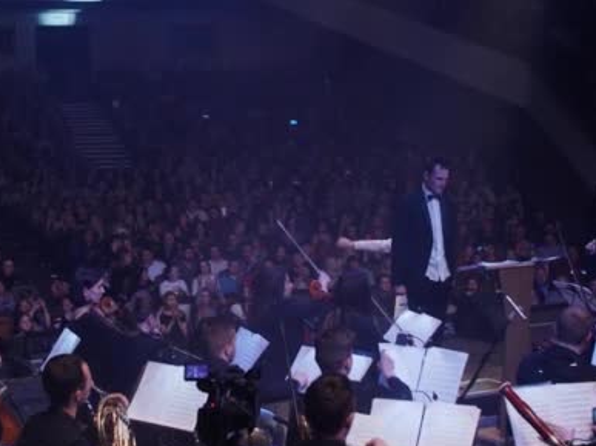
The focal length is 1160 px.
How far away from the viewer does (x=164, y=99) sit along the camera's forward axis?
22.7 m

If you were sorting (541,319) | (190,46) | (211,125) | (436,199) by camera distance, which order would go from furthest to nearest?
(190,46)
(211,125)
(541,319)
(436,199)

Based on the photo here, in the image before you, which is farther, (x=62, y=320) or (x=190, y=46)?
(x=190, y=46)

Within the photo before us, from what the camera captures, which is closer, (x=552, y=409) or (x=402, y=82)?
(x=552, y=409)

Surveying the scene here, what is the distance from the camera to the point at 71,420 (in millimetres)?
4483

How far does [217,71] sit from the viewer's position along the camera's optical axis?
25526 mm

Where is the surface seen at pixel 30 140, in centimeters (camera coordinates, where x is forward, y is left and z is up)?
(1923, 444, 136)

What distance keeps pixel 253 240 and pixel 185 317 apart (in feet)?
11.1

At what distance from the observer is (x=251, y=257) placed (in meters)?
13.1

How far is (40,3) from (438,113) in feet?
29.8

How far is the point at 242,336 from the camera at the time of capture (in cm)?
640

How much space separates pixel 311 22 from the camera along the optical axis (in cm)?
2176

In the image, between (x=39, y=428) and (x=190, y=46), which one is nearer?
(x=39, y=428)

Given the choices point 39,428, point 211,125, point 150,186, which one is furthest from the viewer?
point 211,125

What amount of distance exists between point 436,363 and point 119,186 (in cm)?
1105

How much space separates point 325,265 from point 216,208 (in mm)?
3496

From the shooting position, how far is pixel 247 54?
26.3 metres

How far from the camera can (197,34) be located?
26.3 m

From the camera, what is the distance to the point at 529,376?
587 cm

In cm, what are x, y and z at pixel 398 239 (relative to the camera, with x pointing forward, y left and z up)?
(781, -67, -11)

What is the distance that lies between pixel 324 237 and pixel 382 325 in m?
4.70

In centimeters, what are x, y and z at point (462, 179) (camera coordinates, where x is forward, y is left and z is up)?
(1713, -242, 64)

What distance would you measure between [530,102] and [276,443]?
13.7 meters
